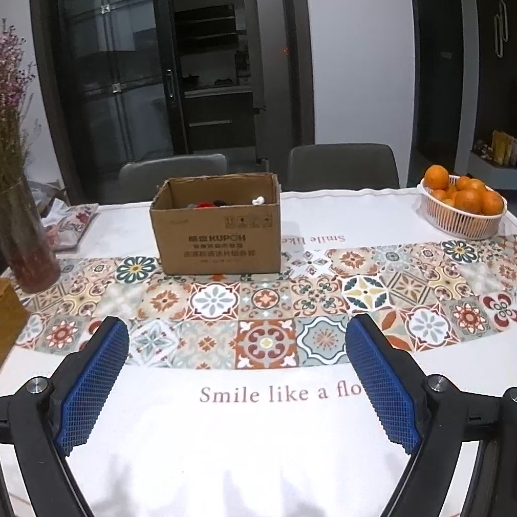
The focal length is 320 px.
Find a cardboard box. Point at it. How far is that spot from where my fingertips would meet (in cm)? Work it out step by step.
Where the fingertips would meet: at (238, 319), depth: about 12.9 cm
Cardboard box: at (237, 237), depth: about 55.9 cm
Forward = object depth - fingertip depth = 55.9 - 12.9 = 43.0 cm
Right of the fingertips: about 0.3 cm
Down from the fingertips: about -2.9 cm
Distance = sqrt(forward^2 + right^2 + down^2) = sqrt(43.0^2 + 0.3^2 + (-2.9)^2) = 43.1 cm
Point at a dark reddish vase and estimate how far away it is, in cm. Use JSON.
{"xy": [10, 211], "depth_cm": 51.5}
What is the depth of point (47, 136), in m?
1.65
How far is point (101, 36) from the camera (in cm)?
143.9
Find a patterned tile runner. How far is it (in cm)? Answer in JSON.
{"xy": [451, 292], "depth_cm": 48.5}
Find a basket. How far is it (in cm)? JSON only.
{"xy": [465, 225], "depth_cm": 59.8}
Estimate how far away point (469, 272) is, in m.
0.52
